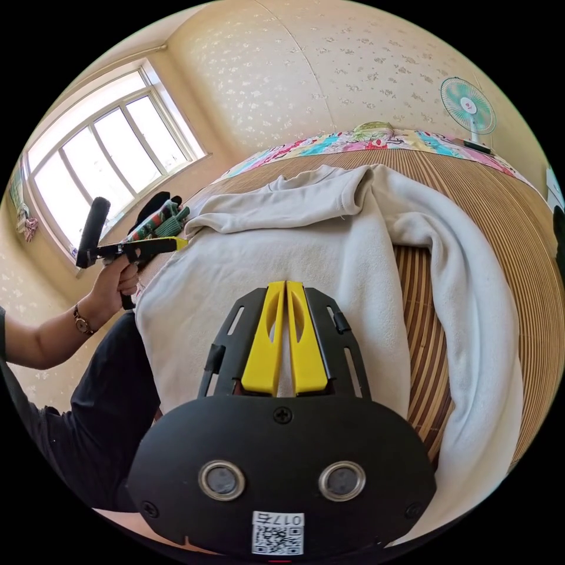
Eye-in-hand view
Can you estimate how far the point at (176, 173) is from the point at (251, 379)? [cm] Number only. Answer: 243
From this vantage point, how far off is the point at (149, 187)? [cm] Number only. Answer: 141
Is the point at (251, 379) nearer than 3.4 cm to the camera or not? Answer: no
